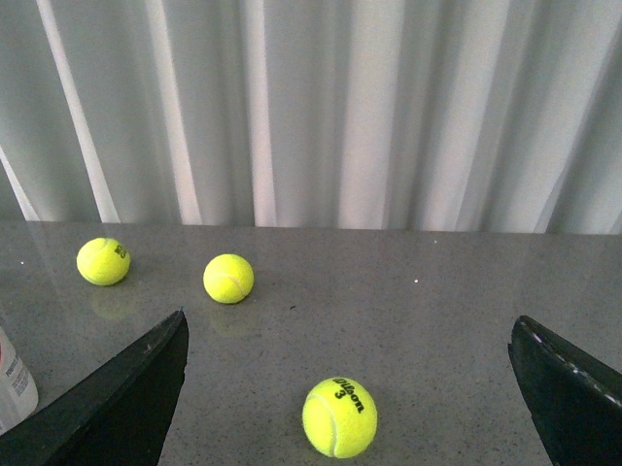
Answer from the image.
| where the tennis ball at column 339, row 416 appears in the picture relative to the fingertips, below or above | below |
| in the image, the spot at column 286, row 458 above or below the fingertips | below |
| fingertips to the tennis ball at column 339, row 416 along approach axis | 5 inches |
